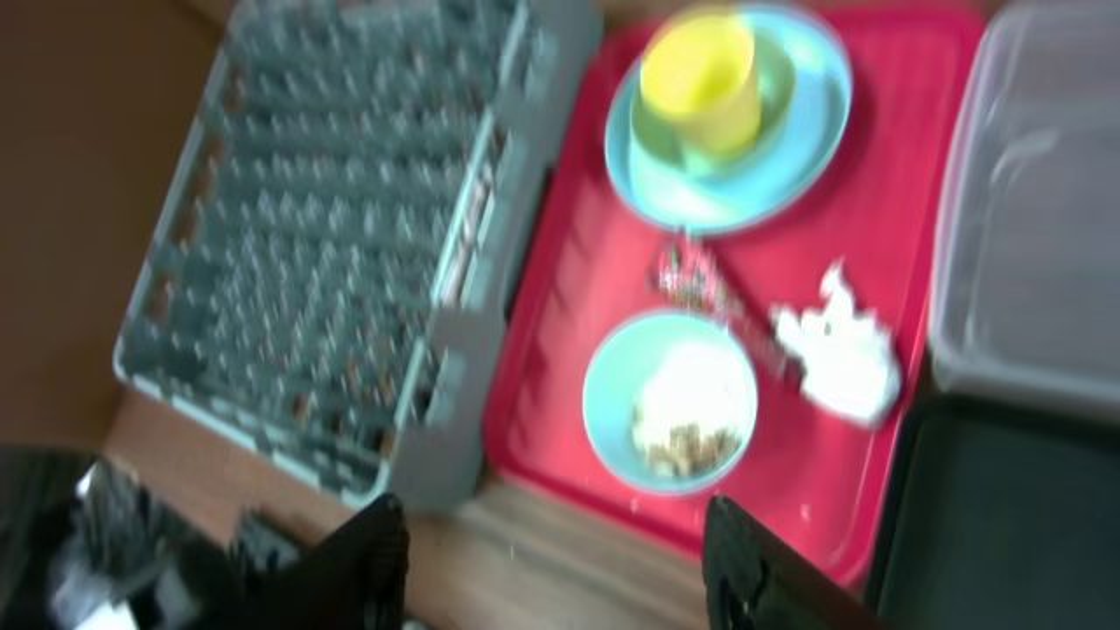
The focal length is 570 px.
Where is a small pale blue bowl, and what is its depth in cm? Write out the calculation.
Position in the image: (639, 342)
Edge pixels: (670, 310), (670, 494)
Size in the image = 494 - 310 = 184 px
Real size ~ 12.2 cm
Depth = focal length * real size / size in the image = 570 * 12.2 / 184 = 37.8 cm
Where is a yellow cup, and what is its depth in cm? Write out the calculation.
Position in the image: (697, 63)
Edge pixels: (641, 92), (757, 79)
Size in the image = sqrt((757 - 641)**2 + (92 - 79)**2) = 117 px
Real size ~ 7.5 cm
Depth = focal length * real size / size in the image = 570 * 7.5 / 117 = 36.5 cm
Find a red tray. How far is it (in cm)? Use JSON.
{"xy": [807, 482], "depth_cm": 36.0}
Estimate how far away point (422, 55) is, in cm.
59.6
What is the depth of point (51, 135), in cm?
70.7
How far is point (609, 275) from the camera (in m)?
0.469
